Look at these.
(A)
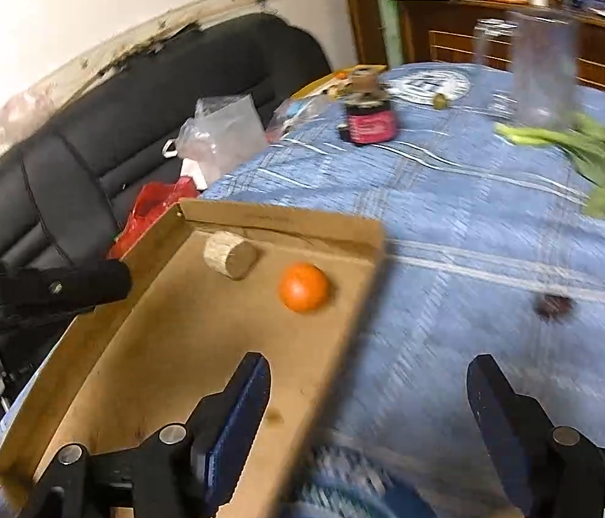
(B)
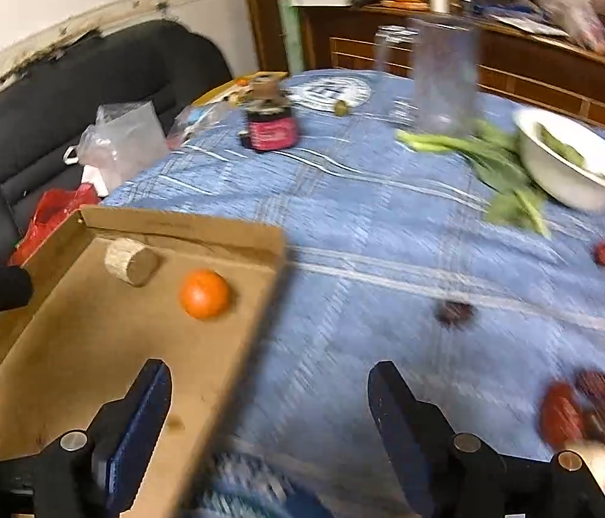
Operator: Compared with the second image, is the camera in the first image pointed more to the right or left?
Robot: left
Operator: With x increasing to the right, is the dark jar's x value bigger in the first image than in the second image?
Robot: yes
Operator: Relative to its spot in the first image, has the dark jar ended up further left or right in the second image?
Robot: left
